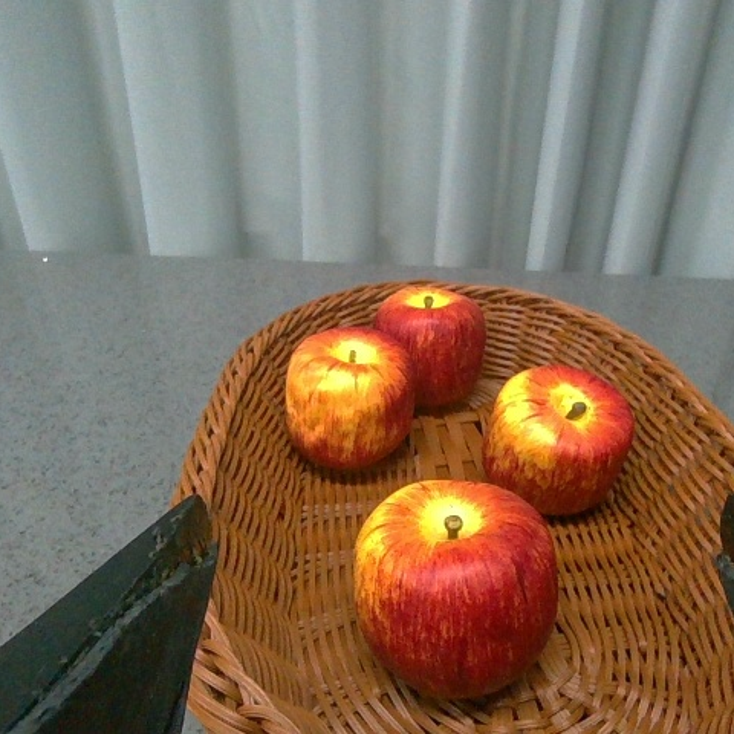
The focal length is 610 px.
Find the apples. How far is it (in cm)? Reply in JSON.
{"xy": [454, 589], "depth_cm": 19.0}
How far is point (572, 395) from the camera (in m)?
0.288
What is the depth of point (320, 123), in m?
0.582
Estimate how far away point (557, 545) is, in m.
0.286
